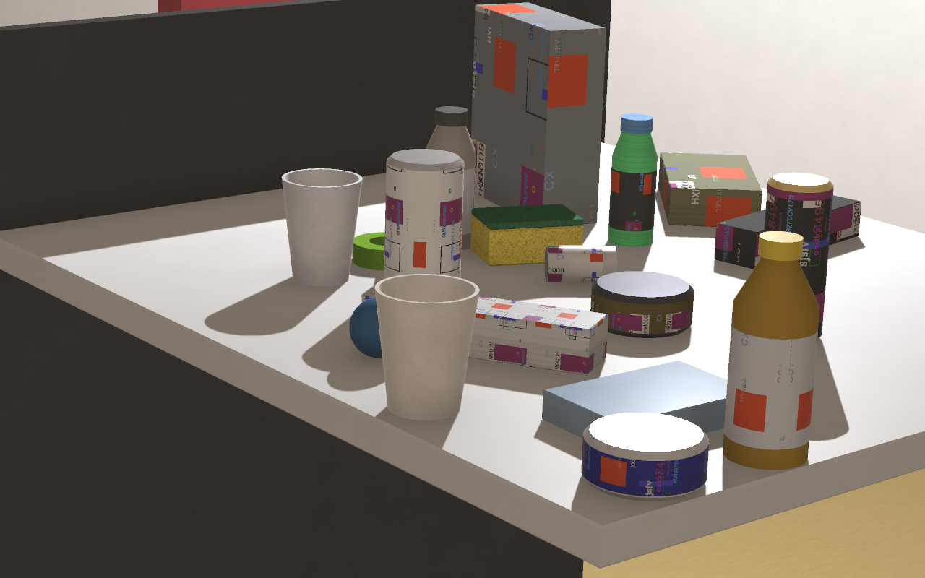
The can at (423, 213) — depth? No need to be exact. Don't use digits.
one hundred eighty-five centimetres
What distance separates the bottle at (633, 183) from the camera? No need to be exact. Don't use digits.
two hundred five centimetres
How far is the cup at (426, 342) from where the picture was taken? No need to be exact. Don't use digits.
one hundred fifty-seven centimetres
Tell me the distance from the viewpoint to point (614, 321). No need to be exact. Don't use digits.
one hundred eighty centimetres
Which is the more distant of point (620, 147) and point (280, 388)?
point (620, 147)
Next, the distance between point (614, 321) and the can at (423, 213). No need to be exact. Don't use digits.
nineteen centimetres
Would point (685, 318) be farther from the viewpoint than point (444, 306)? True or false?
true
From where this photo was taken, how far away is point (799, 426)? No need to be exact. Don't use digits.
one hundred fifty-two centimetres
